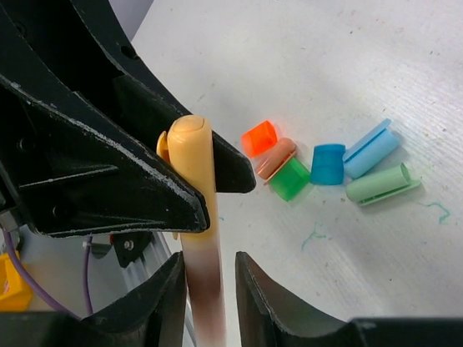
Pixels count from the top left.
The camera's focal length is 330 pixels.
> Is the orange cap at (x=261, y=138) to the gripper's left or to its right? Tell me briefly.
Right!
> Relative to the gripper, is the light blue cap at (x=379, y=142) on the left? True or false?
False
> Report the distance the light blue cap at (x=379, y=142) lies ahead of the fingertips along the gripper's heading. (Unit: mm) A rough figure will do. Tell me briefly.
About 92 millimeters.
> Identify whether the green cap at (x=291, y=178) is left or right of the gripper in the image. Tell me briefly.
Right!
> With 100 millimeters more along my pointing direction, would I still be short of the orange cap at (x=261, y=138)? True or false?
True
